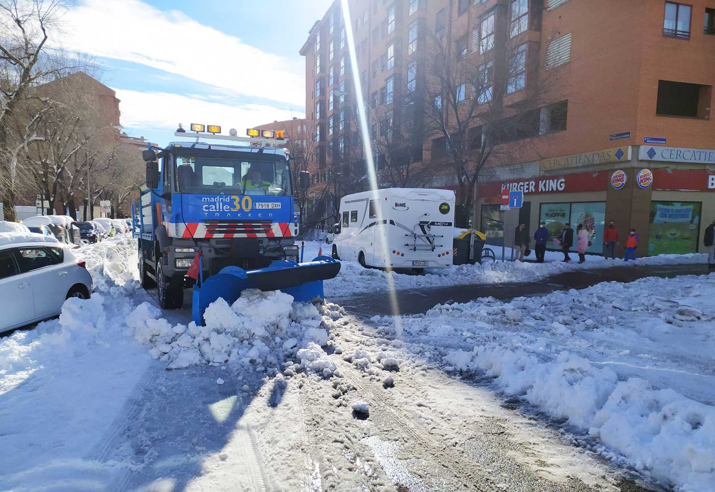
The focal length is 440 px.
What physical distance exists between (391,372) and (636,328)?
478cm

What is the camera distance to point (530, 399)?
459 centimetres

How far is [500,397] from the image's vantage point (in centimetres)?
470

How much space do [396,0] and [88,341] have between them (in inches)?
1821

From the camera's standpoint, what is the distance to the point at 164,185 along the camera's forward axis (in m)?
8.12

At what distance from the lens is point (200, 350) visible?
579 centimetres

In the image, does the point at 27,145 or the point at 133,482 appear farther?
the point at 27,145

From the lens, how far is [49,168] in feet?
112

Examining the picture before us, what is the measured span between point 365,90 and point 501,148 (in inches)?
1056

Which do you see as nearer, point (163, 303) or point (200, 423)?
point (200, 423)

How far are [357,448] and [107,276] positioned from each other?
10.1 metres

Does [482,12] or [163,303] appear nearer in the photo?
[163,303]

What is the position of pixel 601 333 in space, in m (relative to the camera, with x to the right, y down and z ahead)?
(3.95, 1.42, 7.14)

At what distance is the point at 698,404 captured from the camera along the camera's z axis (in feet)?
12.3

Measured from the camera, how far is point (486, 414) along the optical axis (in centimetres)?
430

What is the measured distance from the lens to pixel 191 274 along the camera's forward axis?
7035mm

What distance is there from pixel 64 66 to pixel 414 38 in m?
27.3

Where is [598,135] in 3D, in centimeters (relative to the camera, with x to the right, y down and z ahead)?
(1220, -558, 2234)

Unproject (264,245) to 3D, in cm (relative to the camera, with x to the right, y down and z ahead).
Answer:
(-178, -1, 844)

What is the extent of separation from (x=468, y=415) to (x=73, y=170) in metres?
51.6

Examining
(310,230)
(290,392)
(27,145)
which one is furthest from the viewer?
(310,230)

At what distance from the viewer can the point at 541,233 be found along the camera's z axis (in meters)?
19.5

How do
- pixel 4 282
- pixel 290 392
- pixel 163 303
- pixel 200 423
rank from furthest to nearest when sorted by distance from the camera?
pixel 163 303 → pixel 4 282 → pixel 290 392 → pixel 200 423
